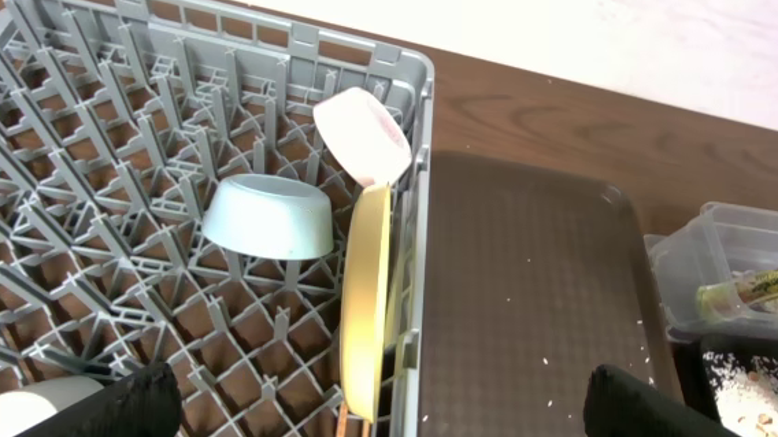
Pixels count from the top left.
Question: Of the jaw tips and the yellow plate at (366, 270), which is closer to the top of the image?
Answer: The yellow plate at (366, 270).

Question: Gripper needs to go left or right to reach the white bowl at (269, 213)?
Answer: Left.

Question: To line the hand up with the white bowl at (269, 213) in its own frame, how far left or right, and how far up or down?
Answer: Left: 8.6 centimeters and down: 7.0 centimeters.

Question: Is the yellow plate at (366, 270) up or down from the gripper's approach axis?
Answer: Down.

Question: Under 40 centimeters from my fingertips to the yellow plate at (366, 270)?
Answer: Yes.

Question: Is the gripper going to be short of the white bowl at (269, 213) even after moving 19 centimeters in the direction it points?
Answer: Yes.

